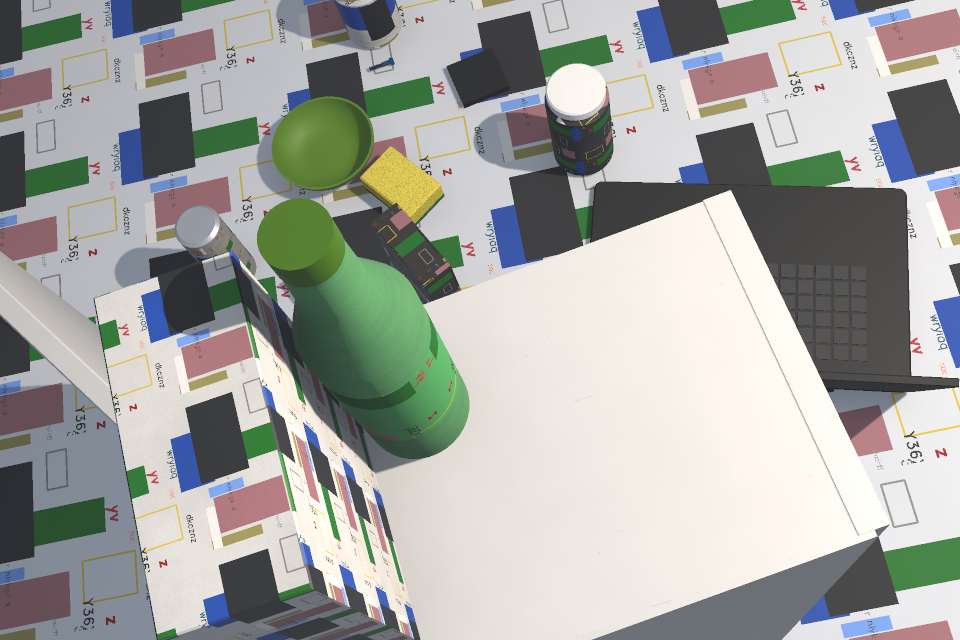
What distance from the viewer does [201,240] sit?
1.292 meters

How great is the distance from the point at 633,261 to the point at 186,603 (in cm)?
33.7

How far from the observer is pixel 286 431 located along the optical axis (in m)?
0.462

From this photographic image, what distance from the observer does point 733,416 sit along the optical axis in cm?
62.3

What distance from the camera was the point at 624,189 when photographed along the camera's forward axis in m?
1.372

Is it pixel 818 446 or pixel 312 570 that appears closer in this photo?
pixel 312 570

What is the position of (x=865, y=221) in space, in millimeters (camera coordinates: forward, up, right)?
(1313, 112, 436)

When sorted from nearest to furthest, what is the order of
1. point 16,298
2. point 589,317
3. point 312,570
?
1. point 312,570
2. point 589,317
3. point 16,298

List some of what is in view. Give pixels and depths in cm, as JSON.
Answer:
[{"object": "tile", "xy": [478, 78], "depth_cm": 145.9}, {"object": "can", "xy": [209, 236], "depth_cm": 129.3}]

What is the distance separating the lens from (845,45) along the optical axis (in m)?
1.409

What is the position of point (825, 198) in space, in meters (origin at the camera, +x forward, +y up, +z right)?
(1.330, 0.139, 0.396)

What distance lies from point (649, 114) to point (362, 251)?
38.8cm

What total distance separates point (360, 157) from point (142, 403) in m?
1.018

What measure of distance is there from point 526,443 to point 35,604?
0.896 m

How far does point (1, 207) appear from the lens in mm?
1510

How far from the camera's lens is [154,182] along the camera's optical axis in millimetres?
1488

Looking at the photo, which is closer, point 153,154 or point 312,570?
point 312,570

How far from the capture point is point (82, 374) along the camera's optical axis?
27.17 inches
